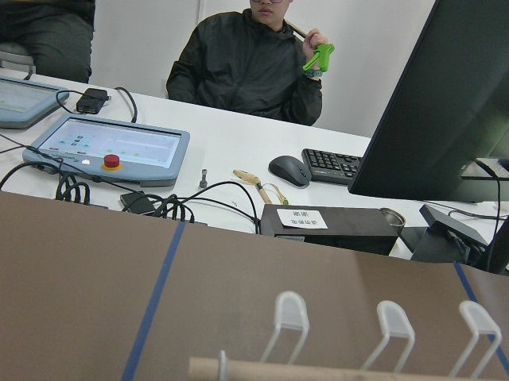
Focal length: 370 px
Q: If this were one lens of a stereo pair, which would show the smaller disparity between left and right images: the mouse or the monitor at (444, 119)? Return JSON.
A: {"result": "the mouse"}
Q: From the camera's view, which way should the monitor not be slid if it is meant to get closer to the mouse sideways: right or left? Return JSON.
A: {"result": "right"}
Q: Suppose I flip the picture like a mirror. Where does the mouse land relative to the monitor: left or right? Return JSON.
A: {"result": "right"}
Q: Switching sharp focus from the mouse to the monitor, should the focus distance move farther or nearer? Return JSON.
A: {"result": "nearer"}
